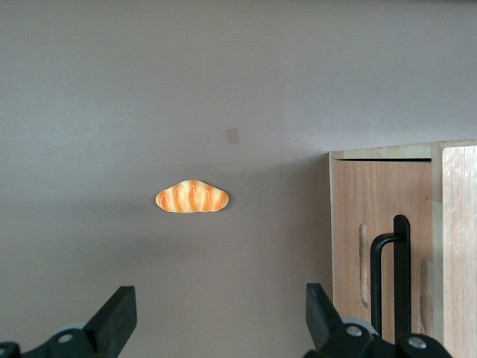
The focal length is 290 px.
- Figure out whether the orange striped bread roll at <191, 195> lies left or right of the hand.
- The answer is left.
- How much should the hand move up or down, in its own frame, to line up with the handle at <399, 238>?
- It's 2.9 centimetres down in the gripper's frame.
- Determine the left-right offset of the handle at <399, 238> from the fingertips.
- My estimate is 18.1 centimetres to the right.
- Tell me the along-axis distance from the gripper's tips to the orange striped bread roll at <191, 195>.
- 37.0 centimetres or so.
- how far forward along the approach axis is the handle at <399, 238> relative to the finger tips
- It's 13.6 centimetres.
